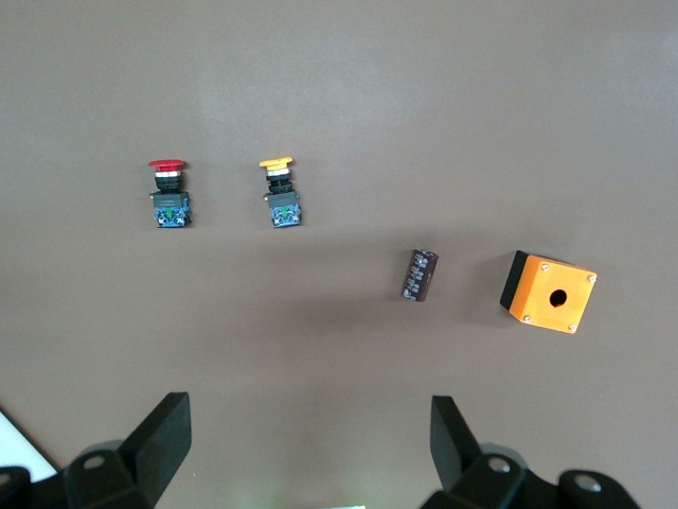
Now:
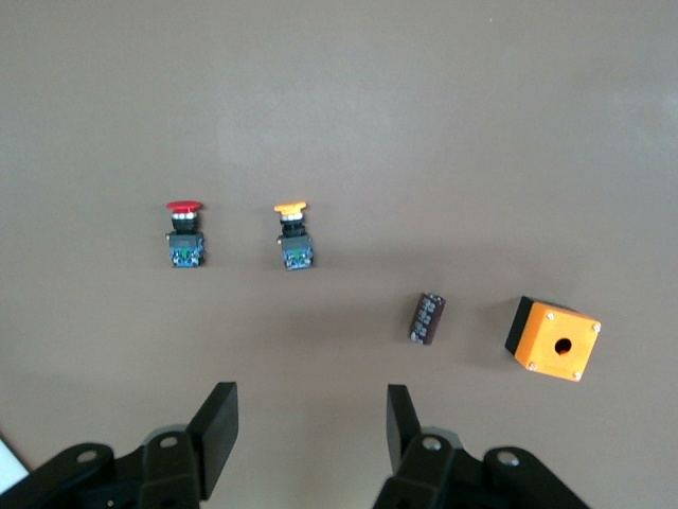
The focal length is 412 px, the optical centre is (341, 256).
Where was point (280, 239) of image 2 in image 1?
[266, 196]
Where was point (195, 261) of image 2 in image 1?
[181, 221]
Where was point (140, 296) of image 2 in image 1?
[127, 259]
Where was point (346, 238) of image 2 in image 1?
[335, 193]
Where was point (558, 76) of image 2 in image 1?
[552, 17]
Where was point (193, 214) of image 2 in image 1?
[177, 173]
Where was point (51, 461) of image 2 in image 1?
on the gripper
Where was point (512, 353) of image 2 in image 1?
[506, 308]
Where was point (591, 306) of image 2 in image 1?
[586, 258]
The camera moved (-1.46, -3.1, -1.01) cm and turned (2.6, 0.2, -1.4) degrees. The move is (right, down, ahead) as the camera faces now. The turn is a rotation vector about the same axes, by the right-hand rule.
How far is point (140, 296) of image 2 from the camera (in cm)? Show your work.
Match in image 1: (127, 259)
Lens distortion: small
Without the rotation = (127, 259) rotated by (-2.6, -0.2, 1.4) degrees = (125, 272)
Parallax in y = 272 - 296 = -24 px
Pixels from centre = 272 - 256 = 16 px
Depth = (focal length * move down - pixels from centre * move ahead) / parallax = (412 * (-3.1) - 16 * (-1.01)) / (-24) = (-1277.2 - (-16.16)) / (-24) = -1261.04 / (-24) = 52.5 cm
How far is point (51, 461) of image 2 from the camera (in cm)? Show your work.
Match in image 1: it moves with the camera, so can't triangulate
Estimated depth ≈ 10.5 cm
